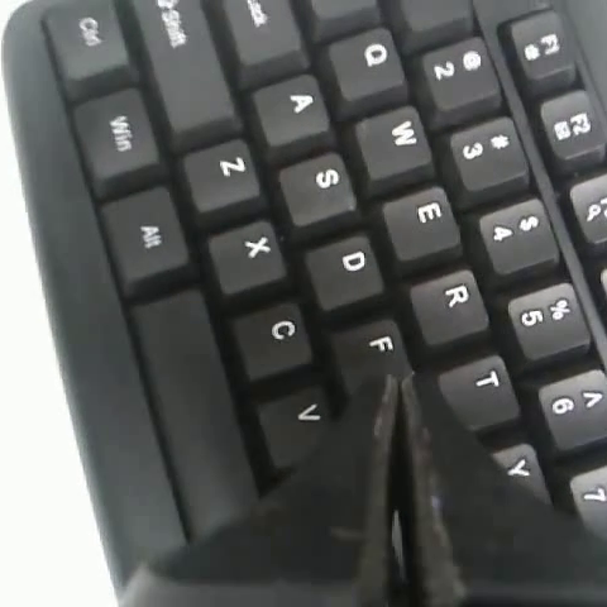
The distance separating the keyboard seen at 295,199 from the fingertips is 0.057 m.
